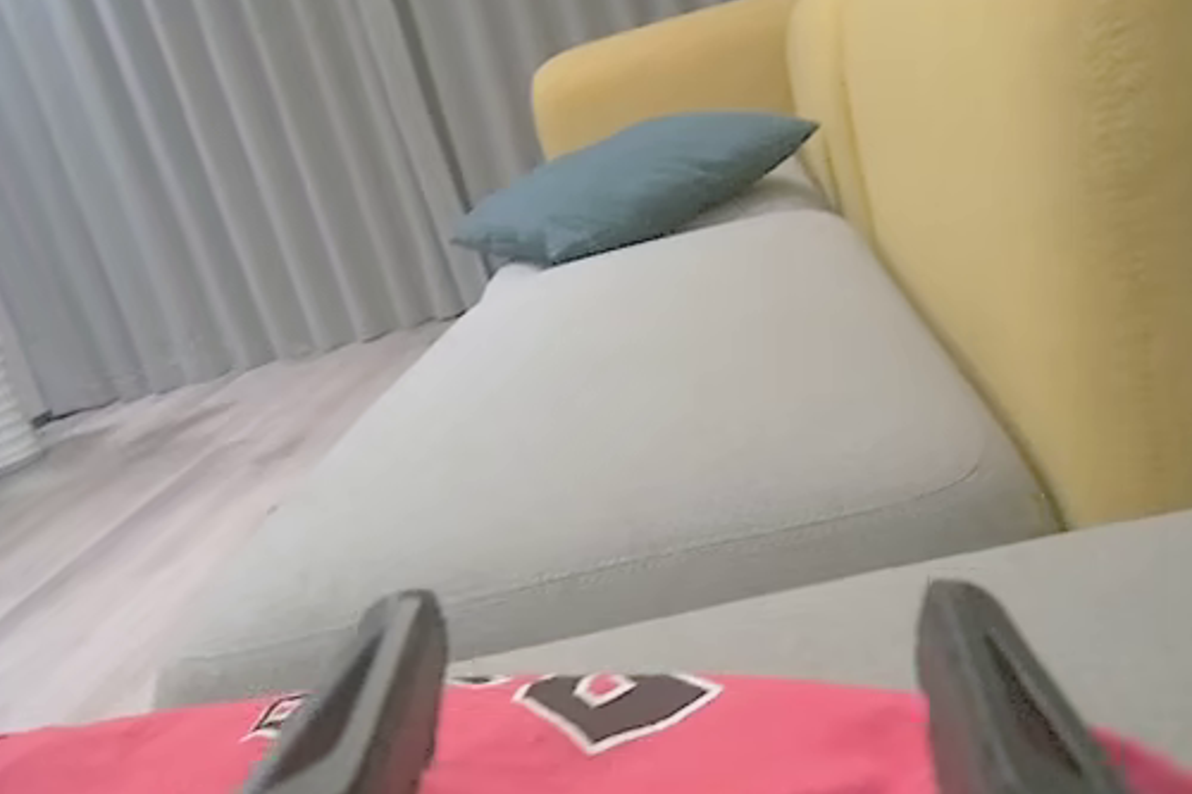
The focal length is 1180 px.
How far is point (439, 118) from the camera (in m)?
3.69
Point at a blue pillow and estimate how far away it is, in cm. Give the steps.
Pixel: (625, 189)
Edges: (481, 251), (794, 117)
Size in pixels = √((794 − 481)² + (251 − 117)²) = 340 px
Real size ≈ 52.2 cm
Depth = focal length × real size ÷ size in pixels = 1180 × 52.2 ÷ 340 = 181.2 cm
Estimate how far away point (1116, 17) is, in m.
0.51
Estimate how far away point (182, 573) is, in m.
2.02
